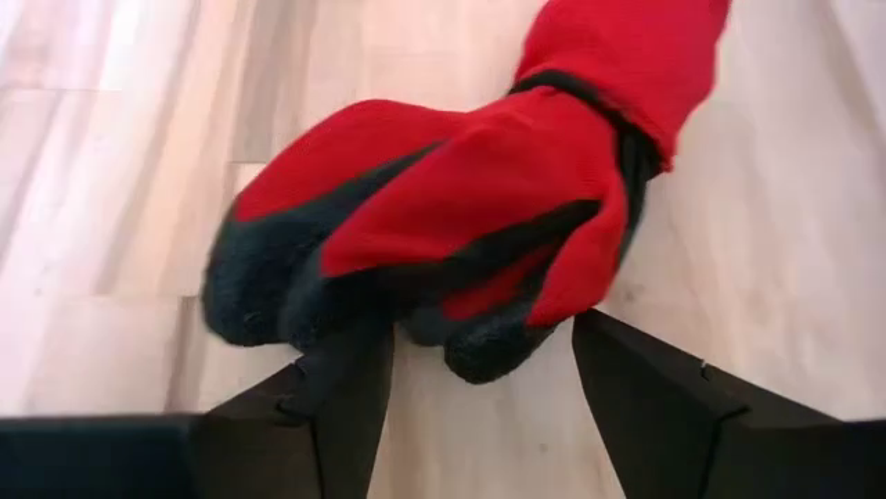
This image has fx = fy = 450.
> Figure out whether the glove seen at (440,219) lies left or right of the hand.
Left
